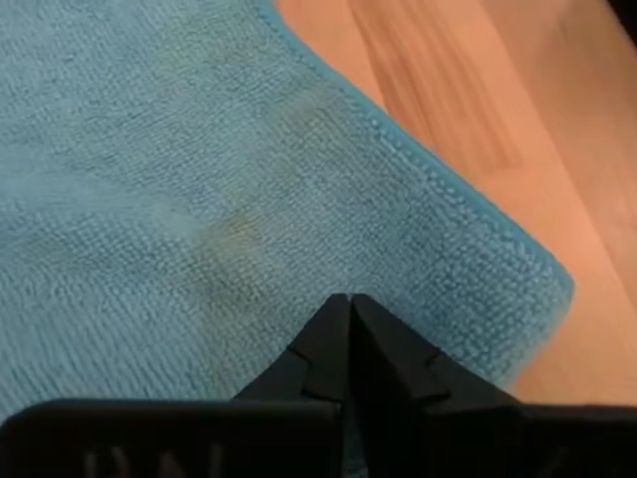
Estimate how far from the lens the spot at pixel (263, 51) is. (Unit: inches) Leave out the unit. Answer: 5.2
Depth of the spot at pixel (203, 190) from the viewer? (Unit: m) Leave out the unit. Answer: 0.120
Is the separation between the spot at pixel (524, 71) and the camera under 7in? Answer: Yes
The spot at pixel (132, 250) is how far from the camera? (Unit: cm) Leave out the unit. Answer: 11.1
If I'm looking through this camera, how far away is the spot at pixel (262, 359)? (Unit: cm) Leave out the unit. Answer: 10.4
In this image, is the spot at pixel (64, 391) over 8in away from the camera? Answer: No
